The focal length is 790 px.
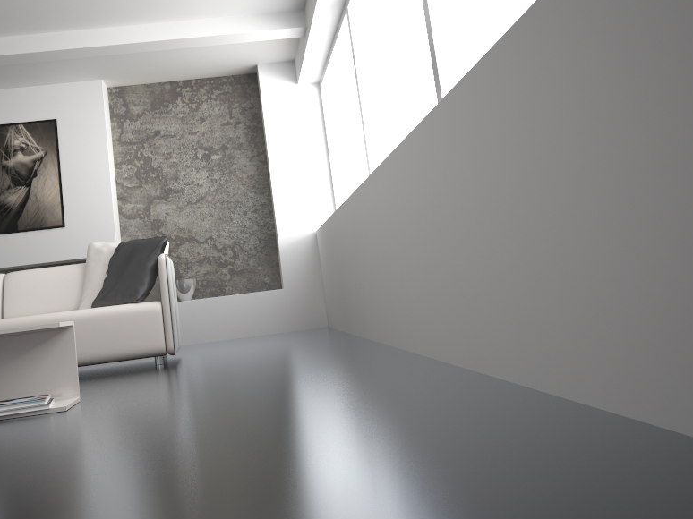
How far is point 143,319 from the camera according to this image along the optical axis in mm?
4682

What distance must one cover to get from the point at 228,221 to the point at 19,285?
2547mm

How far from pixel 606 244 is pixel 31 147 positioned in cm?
644

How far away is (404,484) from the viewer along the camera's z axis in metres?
1.25

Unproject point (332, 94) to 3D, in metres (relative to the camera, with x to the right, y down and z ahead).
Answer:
(-0.13, -1.54, 7.27)

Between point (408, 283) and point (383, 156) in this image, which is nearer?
point (408, 283)

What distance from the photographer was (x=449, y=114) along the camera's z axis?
2.46 m

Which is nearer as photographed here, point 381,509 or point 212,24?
point 381,509

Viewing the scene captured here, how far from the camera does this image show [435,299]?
297 cm

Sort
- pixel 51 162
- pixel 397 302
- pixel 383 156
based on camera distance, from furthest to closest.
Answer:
pixel 51 162 → pixel 383 156 → pixel 397 302

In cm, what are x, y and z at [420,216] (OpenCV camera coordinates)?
(28, -17, 304)

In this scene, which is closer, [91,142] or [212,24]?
[212,24]

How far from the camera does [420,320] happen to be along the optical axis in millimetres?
3288

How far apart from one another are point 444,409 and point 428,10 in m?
1.97

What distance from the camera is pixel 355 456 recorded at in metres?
1.49

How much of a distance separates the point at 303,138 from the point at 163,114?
1.39 meters

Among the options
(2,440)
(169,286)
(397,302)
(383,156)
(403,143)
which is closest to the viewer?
(2,440)

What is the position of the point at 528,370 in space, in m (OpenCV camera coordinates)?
(0.46, 0.28, 2.08)

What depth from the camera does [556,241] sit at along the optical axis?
1775 millimetres

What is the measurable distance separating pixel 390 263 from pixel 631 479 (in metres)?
2.65

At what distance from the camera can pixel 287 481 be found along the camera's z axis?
1.36 meters

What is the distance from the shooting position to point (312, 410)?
2.15 meters

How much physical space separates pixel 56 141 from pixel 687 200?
6.62 m
